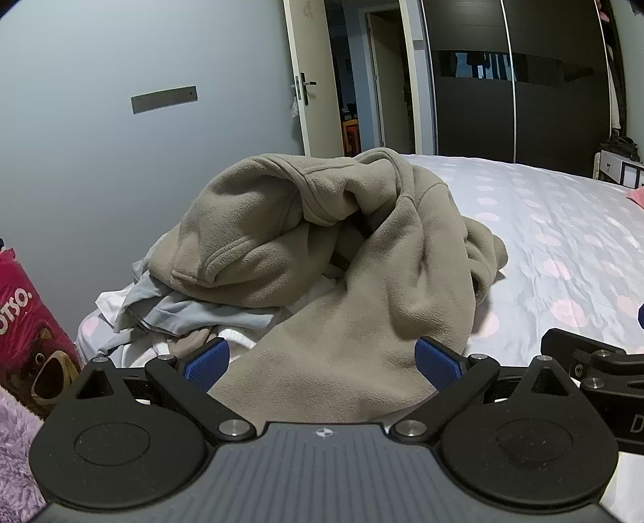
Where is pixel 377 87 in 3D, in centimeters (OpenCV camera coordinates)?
(65.0, -224.5, 323.5)

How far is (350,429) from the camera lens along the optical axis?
0.060 meters

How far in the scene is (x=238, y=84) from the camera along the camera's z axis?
64.71 inches

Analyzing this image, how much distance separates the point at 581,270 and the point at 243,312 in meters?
0.630

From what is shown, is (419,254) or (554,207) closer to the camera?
(419,254)

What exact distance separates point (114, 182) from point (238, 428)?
1.616 meters

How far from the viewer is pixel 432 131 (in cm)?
222.3

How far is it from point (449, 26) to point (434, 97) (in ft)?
2.262

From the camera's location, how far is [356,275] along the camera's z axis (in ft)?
1.045

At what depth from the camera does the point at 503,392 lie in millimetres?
84

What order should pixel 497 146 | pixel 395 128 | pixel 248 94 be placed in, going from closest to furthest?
pixel 248 94 → pixel 497 146 → pixel 395 128

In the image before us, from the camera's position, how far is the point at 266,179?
0.319 metres

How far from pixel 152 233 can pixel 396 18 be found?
3.929m

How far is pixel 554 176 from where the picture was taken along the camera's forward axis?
3.615ft

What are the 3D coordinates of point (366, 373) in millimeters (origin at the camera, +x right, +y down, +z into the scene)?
(36, 96, 257)

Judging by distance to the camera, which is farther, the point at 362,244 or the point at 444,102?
the point at 444,102

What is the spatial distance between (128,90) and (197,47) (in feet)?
1.723

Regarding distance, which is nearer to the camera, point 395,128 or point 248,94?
point 248,94

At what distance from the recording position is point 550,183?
100.1 centimetres

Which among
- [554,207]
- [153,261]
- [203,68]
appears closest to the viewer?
[153,261]

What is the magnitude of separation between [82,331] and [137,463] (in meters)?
0.656

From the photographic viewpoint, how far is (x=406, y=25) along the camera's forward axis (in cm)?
182.0

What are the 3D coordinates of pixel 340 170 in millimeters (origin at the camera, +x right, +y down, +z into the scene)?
(16, -105, 316)
